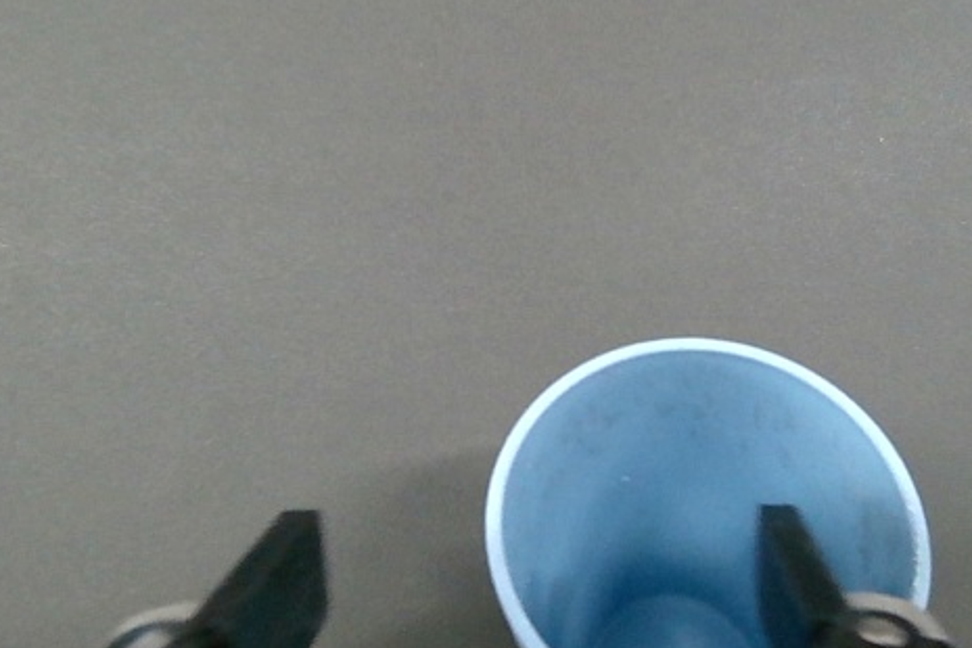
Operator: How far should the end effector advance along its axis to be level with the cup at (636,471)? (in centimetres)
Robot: 2.0 centimetres
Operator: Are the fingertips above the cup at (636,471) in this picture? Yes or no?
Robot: no
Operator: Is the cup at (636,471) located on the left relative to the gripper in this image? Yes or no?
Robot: no
